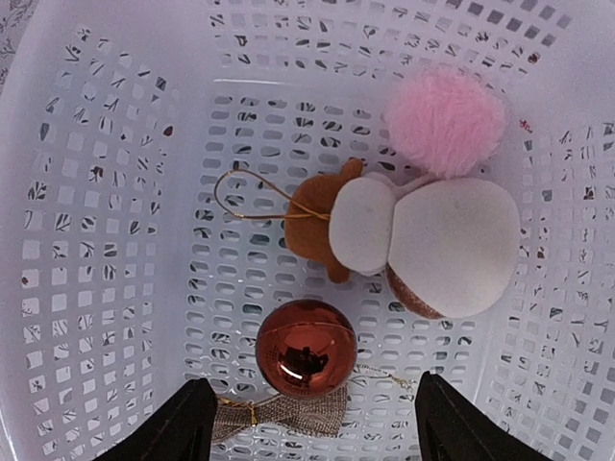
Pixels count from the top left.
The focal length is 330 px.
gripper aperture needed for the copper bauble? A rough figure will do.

Roughly 5 centimeters

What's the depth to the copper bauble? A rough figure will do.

Roughly 14 centimeters

